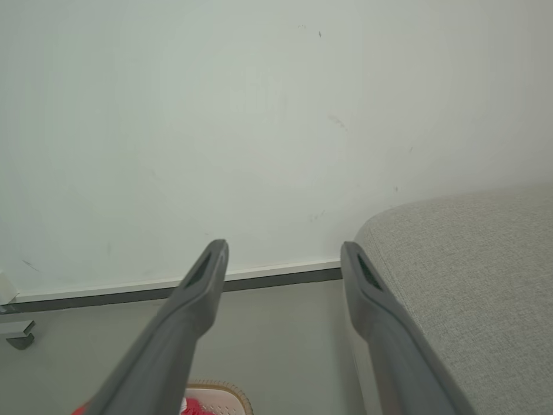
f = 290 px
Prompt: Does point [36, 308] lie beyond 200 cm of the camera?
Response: No

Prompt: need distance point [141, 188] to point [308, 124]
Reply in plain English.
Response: Approximately 41.6 cm.

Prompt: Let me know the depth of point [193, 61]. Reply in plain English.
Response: Around 57.7 cm.

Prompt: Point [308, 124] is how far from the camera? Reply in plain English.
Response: 61.6 cm from the camera.

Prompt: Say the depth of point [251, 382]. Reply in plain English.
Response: Close to 56.4 cm.

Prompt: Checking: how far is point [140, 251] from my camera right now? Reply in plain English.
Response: About 78.0 cm from the camera.

